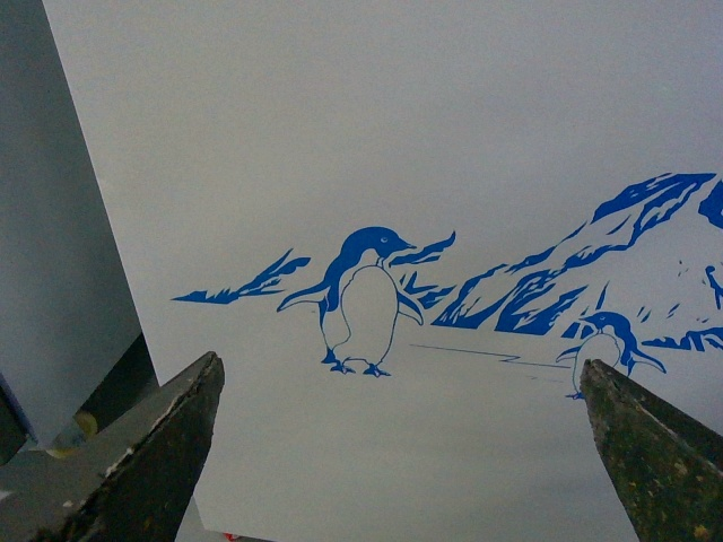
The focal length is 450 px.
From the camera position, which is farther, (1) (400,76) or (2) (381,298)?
(2) (381,298)

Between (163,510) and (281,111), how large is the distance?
0.232m

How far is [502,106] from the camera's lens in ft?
0.809

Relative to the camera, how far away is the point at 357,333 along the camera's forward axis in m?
0.336

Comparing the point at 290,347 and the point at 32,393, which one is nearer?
the point at 290,347

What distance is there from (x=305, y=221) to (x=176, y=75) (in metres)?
0.114

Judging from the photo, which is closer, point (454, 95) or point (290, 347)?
point (454, 95)

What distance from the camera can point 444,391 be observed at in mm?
354

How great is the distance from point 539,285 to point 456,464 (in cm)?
19.2

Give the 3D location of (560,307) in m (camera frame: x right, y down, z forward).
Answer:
(0.134, 0.020, 0.302)

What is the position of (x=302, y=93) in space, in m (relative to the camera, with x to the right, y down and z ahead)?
(-0.034, -0.105, 0.256)

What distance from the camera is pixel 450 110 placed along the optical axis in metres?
0.251

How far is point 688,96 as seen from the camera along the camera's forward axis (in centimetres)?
23.2

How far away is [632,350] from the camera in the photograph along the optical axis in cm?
31.3

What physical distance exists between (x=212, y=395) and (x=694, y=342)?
0.331 meters

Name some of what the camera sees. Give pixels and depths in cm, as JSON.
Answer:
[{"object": "white chest fridge", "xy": [374, 146], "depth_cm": 26.5}]

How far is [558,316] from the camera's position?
0.306 m

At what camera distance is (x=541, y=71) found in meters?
0.236
